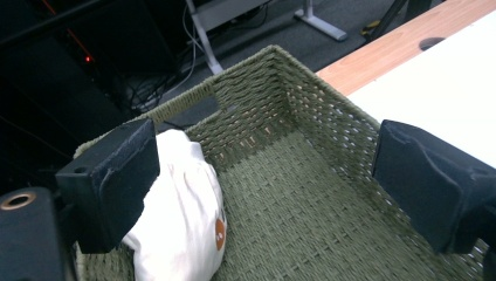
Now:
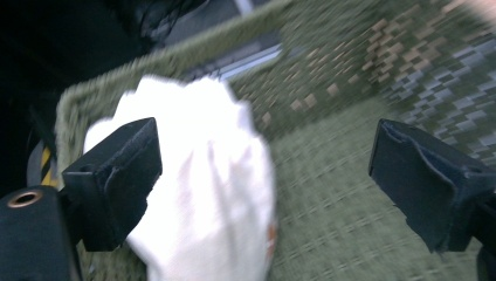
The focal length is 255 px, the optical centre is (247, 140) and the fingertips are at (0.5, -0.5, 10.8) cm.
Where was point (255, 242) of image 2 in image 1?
[204, 227]
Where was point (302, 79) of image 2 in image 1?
[242, 124]
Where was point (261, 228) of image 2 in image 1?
[209, 220]
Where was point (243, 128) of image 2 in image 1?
[196, 157]
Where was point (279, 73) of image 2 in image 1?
[222, 122]
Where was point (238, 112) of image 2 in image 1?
[191, 146]
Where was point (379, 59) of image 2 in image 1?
[294, 105]
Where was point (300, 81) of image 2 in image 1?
[241, 126]
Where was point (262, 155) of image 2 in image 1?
[210, 173]
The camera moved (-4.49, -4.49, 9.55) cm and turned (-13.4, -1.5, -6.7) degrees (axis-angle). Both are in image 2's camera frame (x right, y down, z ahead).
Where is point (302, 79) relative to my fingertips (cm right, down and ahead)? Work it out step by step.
Same point in image 1: (242, 124)
Lens distortion: small
Corrected for the turn = (242, 124) rotated by (13.4, 1.5, 6.7) degrees = (254, 62)
Disparity in x = 254 - 302 = -48 px
Pixels from centre = 254 - 247 = 7 px
Depth = (focal length · move right - pixels from centre · move ahead) / disparity = (255 · (-4.49) - 7 · 9.55) / (-48) = (-1144.95 - 66.85) / (-48) = -1211.8 / (-48) = 25.2 cm
Right of the camera = (x - centre x) · depth / focal length = (302 - 247) · 25.2 / 255 = 5.4 cm
Down from the camera = (y - centre y) · depth / focal length = (79 - 140) · 25.2 / 255 = -6.0 cm
Offset = (right, down, depth) - fingertips = (5.4, -6.0, 25.2) - (0.5, -0.5, 10.8) = (4.9, -5.5, 14.4) cm
Between the fingers? no
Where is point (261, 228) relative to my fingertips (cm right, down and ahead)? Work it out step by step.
Same point in image 1: (209, 220)
Lens distortion: small
Corrected for the turn = (209, 220) rotated by (13.4, 1.5, 6.7) degrees = (212, 154)
Disparity in y = 154 - 228 = -74 px
Pixels from centre = 154 - 140 = 14 px
Depth = (focal length · move down - pixels from centre · move ahead) / disparity = (255 · (-4.49) - 14 · 9.55) / (-74) = (-1144.95 - 133.7) / (-74) = -1278.65 / (-74) = 17.3 cm
Right of the camera = (x - centre x) · depth / focal length = (261 - 247) · 17.3 / 255 = 0.9 cm
Down from the camera = (y - centre y) · depth / focal length = (228 - 140) · 17.3 / 255 = 6.0 cm
Offset = (right, down, depth) - fingertips = (0.9, 6.0, 17.3) - (0.5, -0.5, 10.8) = (0.4, 6.5, 6.5) cm
Between the fingers? no
